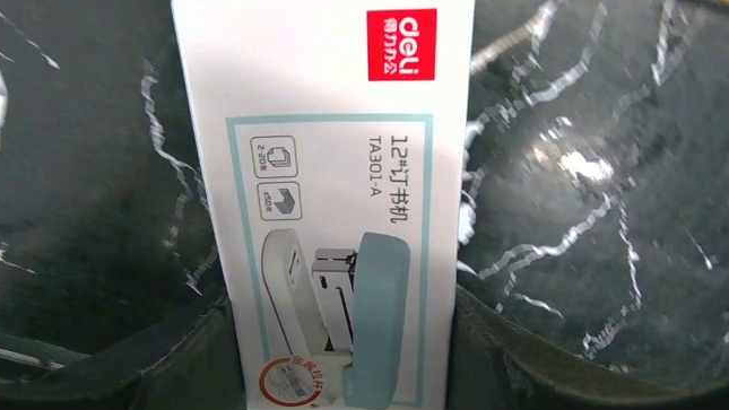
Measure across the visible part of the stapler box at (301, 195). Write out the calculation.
Physical span ≈ 5.3 cm
Edges: (208, 197), (460, 194)
Span in the image = sqrt((460 - 208)^2 + (197 - 194)^2) = 252 px
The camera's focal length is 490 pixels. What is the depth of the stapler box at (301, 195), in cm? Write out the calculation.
Distance from the camera = focal length * physical span / span in the image = 490 * 5.3 / 252 = 10.3 cm
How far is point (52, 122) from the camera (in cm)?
13.5
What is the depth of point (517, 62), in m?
0.118
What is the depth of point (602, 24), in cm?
11.3
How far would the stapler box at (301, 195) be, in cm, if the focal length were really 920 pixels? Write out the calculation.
Distance from the camera = focal length * physical span / span in the image = 920 * 5.3 / 252 = 19.3 cm
